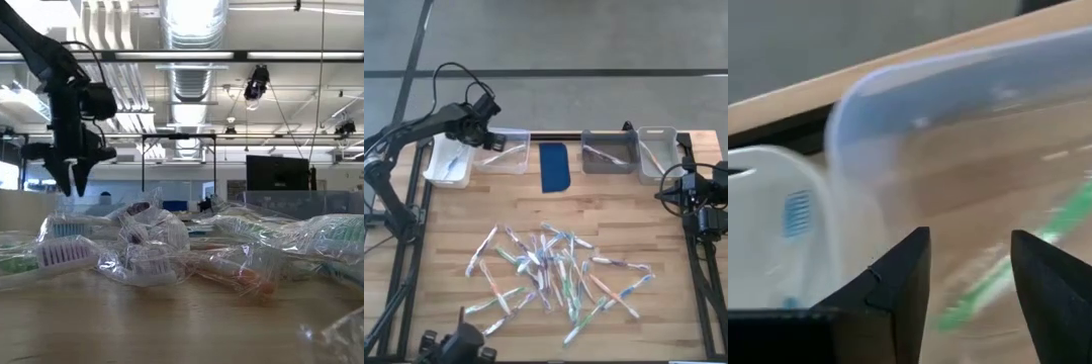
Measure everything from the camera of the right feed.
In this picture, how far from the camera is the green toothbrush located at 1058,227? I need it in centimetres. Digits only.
17.3
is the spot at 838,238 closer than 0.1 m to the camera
no
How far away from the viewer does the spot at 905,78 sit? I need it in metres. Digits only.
0.165
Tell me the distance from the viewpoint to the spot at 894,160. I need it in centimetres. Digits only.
18.6
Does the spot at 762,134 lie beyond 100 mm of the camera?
yes
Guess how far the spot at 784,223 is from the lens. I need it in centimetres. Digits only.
20.0
